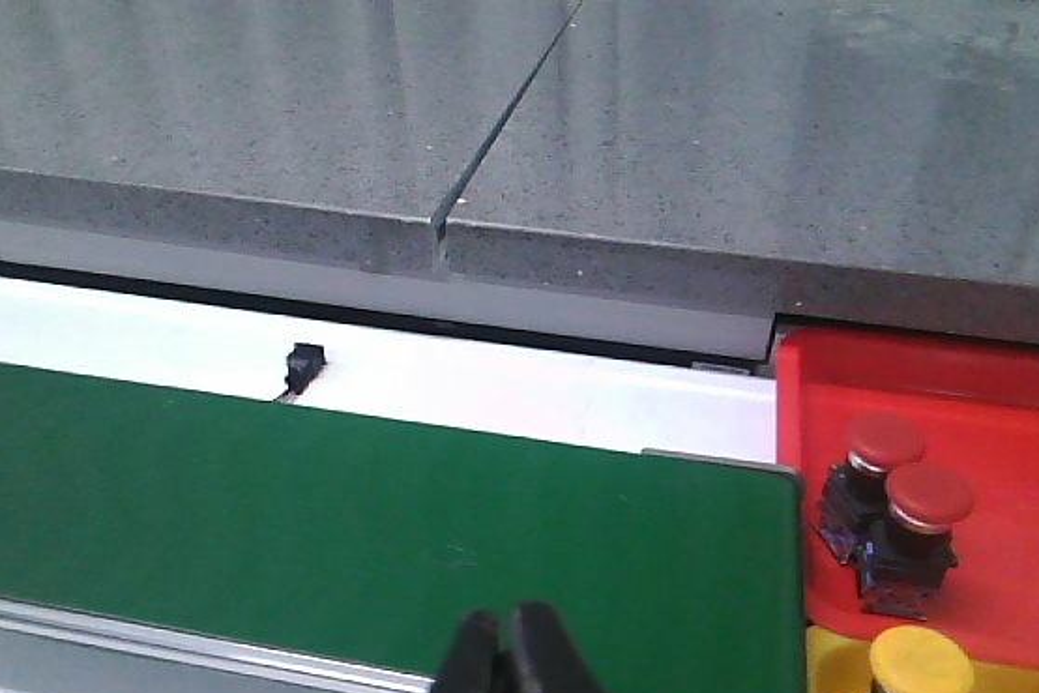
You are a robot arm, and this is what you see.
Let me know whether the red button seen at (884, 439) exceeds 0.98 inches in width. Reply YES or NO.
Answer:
YES.
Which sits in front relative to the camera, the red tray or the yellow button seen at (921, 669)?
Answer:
The yellow button.
